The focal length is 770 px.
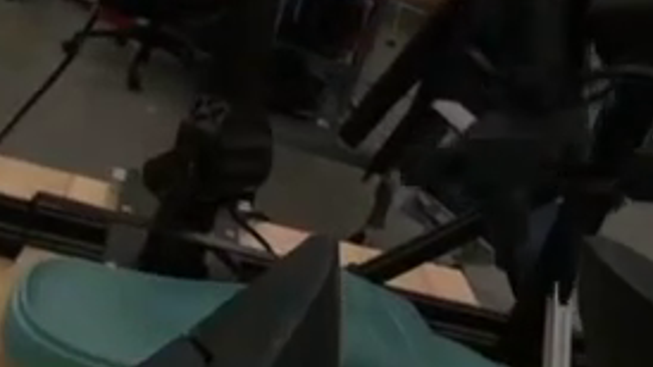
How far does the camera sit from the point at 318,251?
101 mm

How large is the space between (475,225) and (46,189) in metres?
0.437

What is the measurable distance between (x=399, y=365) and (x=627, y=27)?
24.0 cm

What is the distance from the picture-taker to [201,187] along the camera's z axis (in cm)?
67.4

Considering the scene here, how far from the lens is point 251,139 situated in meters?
0.668

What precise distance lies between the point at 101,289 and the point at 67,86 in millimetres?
3202

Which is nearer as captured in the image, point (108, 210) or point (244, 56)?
point (244, 56)

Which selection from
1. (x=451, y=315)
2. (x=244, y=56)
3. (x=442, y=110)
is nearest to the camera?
(x=244, y=56)

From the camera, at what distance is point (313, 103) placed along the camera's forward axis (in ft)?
11.171

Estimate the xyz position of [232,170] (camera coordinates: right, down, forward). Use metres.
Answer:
(-0.079, -0.012, 0.669)

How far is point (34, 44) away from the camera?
3.687m

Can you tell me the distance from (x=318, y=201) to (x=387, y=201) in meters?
0.542

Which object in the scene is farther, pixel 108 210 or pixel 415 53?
pixel 415 53

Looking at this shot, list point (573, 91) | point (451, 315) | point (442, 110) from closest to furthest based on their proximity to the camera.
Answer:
point (573, 91), point (451, 315), point (442, 110)

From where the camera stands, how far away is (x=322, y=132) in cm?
337.2

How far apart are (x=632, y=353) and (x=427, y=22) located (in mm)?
2305

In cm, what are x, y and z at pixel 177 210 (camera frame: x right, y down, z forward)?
(-12.9, 2.3, 69.2)

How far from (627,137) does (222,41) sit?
380mm

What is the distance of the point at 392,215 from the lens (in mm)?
2500

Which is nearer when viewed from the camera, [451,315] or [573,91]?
[573,91]

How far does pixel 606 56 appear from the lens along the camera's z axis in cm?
46.4

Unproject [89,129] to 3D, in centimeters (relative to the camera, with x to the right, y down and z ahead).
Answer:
(-91.3, -21.2, 307.1)

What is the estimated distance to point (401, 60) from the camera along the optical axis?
7.698 ft
